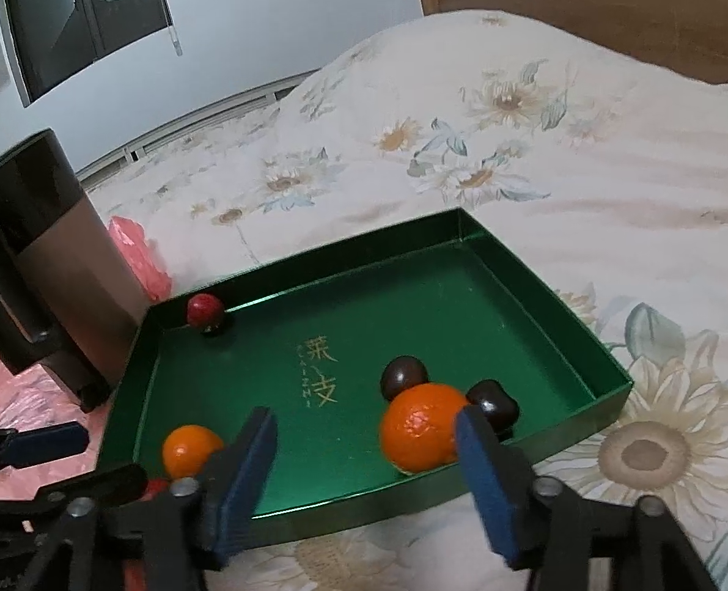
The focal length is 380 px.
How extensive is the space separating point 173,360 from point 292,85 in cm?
191.0

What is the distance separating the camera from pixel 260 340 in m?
0.280

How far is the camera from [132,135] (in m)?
1.589

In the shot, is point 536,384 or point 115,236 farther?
point 115,236

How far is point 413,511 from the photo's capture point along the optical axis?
155 millimetres

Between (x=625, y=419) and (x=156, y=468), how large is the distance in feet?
0.929

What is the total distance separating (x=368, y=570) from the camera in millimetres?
135

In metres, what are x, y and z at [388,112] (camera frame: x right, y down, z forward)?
(0.042, -0.321, 0.605)

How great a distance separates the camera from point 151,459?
20.5 cm

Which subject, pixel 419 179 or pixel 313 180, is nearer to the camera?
pixel 419 179

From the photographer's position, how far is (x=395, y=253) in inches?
13.01

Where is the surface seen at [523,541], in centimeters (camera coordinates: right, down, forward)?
(3.2, 4.9, 5.8)

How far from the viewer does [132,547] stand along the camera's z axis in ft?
0.192

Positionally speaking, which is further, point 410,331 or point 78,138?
point 78,138

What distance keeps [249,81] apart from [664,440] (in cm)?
209.0

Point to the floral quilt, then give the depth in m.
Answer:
[591, 180], 0.341 m

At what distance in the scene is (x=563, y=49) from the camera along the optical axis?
0.504m

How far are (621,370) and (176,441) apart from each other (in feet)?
0.762
